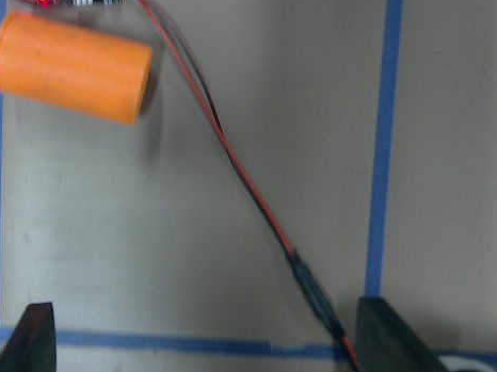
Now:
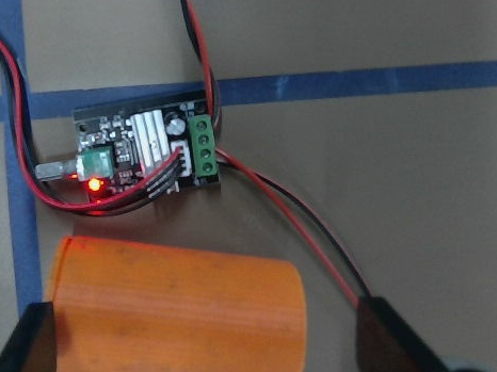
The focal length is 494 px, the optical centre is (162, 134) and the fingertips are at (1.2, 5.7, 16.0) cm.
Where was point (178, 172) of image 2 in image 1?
out of view
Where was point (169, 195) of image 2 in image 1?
[89, 9]
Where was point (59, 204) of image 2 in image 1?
out of view
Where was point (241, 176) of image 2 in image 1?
[134, 1]
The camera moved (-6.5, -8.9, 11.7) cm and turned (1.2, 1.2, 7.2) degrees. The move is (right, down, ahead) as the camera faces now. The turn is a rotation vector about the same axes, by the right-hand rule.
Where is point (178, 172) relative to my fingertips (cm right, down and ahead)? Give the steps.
In image 1: out of view, so can't triangulate
Depth ≈ 17.6 cm
Right of the camera = (x - centre x) × depth / focal length = (178 - 162) × 17.6 / 494 = 0.6 cm
Down from the camera = (y - centre y) × depth / focal length = (172 - 134) × 17.6 / 494 = 1.4 cm
From the fingertips = (right, down, depth) - fingertips = (0.6, 1.4, 17.6) - (1.2, 5.7, 16.0) = (-0.6, -4.3, 1.6) cm
Is that point where the fingertips would close? no
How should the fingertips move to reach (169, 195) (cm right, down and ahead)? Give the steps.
In image 1: (89, 9)
Lens distortion: small
With the camera's turn undone = (89, 9) rotated by (-1.2, -1.2, -7.2) degrees = (64, 30)
Disparity in y = 30 - 195 = -165 px
Pixels from centre = 30 - 134 = -104 px
Depth = (focal length × move down - pixels from centre × move ahead) / disparity = (494 × (-8.9) - (-104) × 11.7) / (-165) = (-4396.6 - (-1216.8)) / (-165) = -3179.8 / (-165) = 19.3 cm
Right of the camera = (x - centre x) × depth / focal length = (169 - 162) × 19.3 / 494 = 0.3 cm
Down from the camera = (y - centre y) × depth / focal length = (195 - 134) × 19.3 / 494 = 2.4 cm
From the fingertips = (right, down, depth) - fingertips = (0.3, 2.4, 19.3) - (1.2, 5.7, 16.0) = (-0.9, -3.3, 3.3) cm
Is that point where the fingertips would close? no
